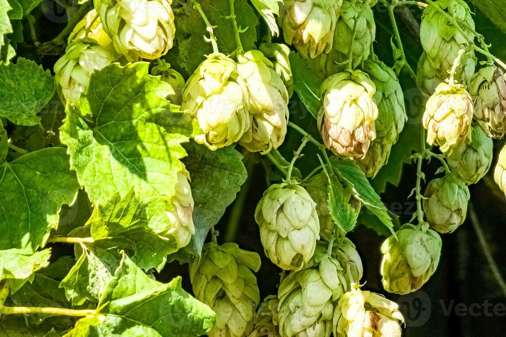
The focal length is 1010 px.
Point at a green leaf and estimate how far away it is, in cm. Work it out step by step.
Pixel: (126, 136)
Edge pixels: (117, 63), (150, 219)
Apparent size = √((150 − 117)² + (219 − 63)²) = 159 px
Physical size ≈ 5.6 cm
Depth = focal length × physical size / apparent size = 1010 × 5.6 / 159 = 35.6 cm
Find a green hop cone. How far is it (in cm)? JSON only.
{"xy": [135, 5], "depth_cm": 34.1}
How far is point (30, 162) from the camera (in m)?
0.35
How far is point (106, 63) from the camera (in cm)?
35.6
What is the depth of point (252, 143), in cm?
38.6
